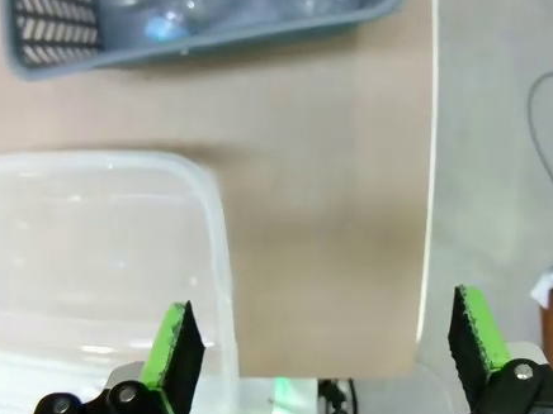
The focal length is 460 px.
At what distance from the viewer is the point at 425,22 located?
0.321m

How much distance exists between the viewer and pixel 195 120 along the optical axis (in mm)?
350

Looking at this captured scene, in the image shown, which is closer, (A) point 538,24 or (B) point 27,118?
(B) point 27,118

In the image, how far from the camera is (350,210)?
0.359 meters

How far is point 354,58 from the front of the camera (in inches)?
13.06

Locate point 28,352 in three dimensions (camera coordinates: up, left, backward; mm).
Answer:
(-149, 257, -412)

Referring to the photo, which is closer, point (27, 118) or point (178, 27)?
point (178, 27)

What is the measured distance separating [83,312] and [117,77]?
8.35 inches

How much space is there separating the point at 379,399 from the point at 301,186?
4.112ft

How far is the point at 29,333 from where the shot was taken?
1.335 feet

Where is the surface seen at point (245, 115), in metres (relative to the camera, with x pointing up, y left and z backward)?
(0.069, 0.024, -0.347)

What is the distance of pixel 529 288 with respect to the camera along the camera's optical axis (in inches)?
49.44

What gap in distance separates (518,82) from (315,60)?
101.6cm

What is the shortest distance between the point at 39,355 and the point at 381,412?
126.3 centimetres

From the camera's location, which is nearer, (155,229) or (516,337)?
(155,229)

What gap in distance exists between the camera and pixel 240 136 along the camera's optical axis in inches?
13.81

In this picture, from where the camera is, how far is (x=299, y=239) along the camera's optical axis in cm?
36.7
